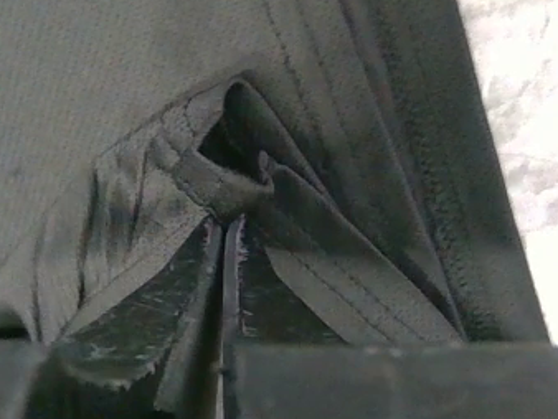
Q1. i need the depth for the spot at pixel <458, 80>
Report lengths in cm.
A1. 13.6 cm, roughly.

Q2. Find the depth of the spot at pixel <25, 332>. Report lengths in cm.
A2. 17.6 cm or so.

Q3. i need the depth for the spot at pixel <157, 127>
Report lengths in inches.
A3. 5.7 in, roughly.

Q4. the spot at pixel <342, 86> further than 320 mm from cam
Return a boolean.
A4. False

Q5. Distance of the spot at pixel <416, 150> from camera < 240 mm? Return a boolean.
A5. True

